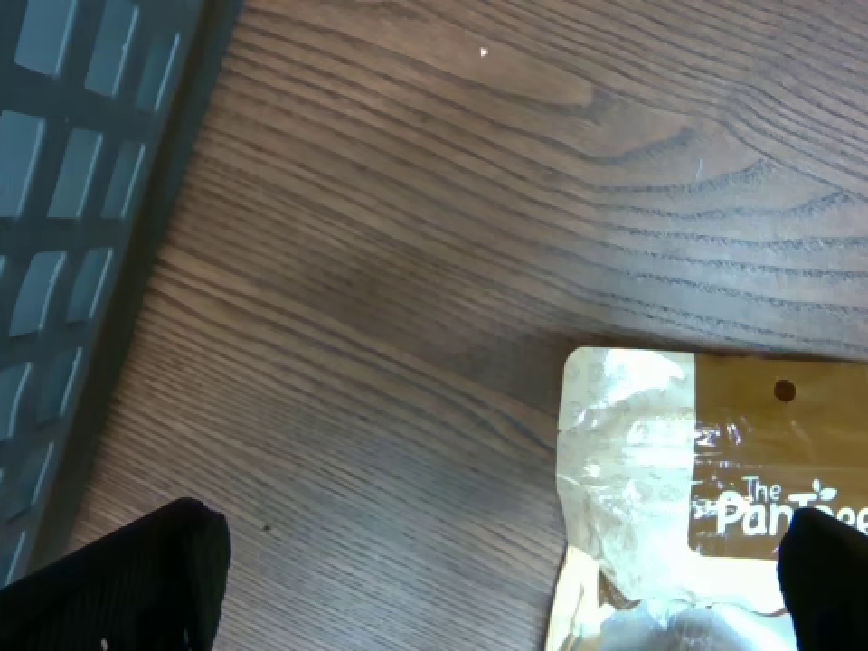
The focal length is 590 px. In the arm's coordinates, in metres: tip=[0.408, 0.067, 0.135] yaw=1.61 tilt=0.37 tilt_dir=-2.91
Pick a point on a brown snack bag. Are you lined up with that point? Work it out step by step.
Brown snack bag: at (713, 442)
Spot straight below the gripper: (518, 378)
Offset right in the image ≈ 0.065 m
Offset up in the image ≈ -0.011 m
Image right, in the arm's axes = (cos(yaw), sin(yaw)) = (cos(1.61), sin(1.61)) = (-0.039, 0.999)
Image up, in the arm's axes = (-sin(yaw), cos(yaw)) = (-0.999, -0.039)
Move = offset right * image right + offset up * image up = 0.065 * (-0.039, 0.999) + (-0.011) * (-0.999, -0.039) = (0.008, 0.065) m
Target = tip + move = (0.408, 0.067) + (0.008, 0.065) = (0.416, 0.132) m
Length of the move = sqrt(0.008^2 + 0.065^2) = 0.065 m
Lined up (within 0.02 m)? 0.065 >= 0.02, so no
